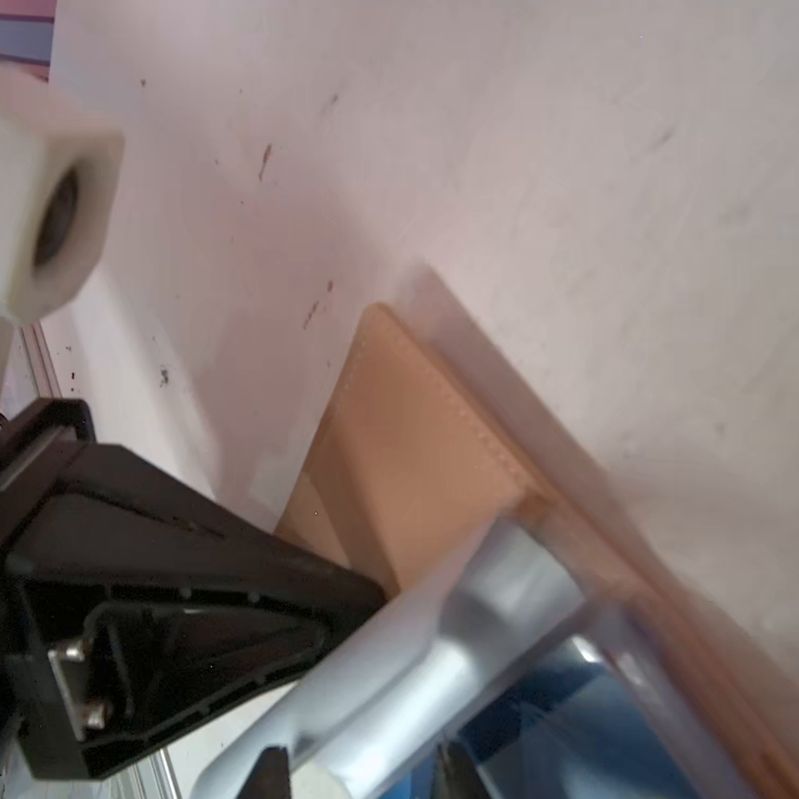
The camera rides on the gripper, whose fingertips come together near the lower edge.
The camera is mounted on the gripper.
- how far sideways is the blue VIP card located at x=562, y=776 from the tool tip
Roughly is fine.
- 4 cm right
